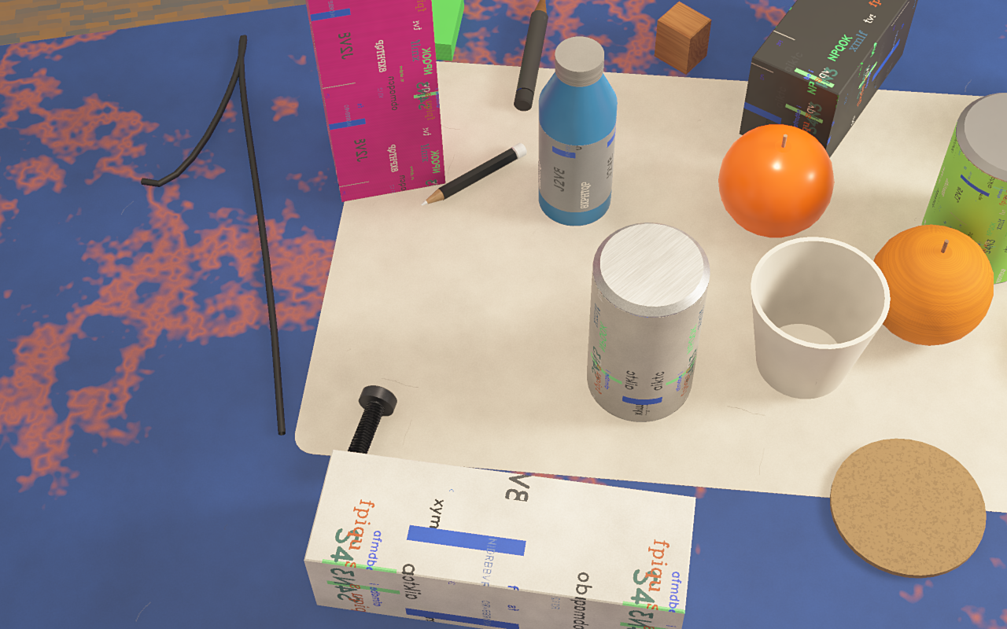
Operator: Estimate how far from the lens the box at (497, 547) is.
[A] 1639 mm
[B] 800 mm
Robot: B
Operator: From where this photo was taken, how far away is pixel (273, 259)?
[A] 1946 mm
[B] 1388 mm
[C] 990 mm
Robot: C
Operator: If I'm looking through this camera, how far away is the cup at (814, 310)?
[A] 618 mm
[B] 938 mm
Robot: B
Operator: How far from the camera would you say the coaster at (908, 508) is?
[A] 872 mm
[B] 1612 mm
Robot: A
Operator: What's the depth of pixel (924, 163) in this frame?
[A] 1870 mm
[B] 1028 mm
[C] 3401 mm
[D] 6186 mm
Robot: B
